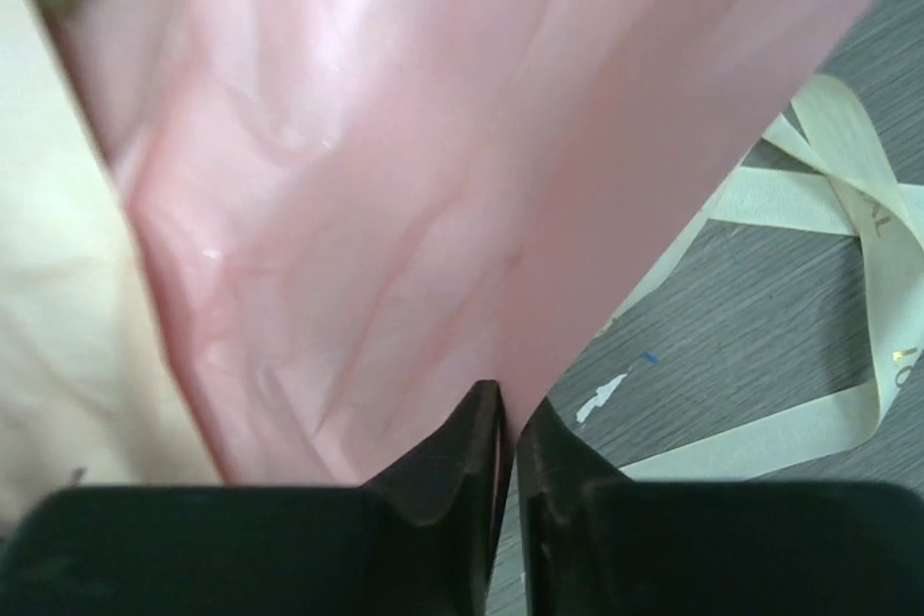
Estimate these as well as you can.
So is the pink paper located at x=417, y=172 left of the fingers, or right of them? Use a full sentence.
To center on the pink paper, the arm must translate left.
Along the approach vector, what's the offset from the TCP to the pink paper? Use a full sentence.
The pink paper lies ahead of the gripper tips, along the gripper axis, by 118 mm.
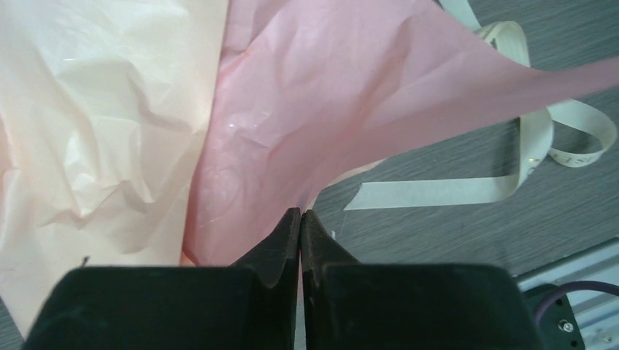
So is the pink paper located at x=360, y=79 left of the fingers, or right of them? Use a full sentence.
To center on the pink paper, the arm must translate right.
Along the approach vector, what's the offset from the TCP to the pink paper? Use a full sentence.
The pink paper lies ahead of the gripper tips, along the gripper axis, by 156 mm.
